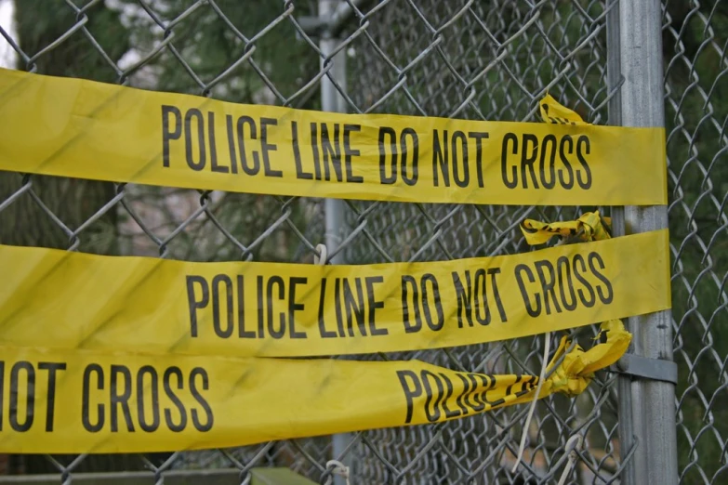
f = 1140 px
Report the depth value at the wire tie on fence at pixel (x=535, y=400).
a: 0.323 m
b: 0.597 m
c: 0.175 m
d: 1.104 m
d
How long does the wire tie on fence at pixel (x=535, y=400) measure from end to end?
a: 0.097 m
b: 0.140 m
b
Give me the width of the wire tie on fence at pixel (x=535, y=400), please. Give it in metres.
0.004 m
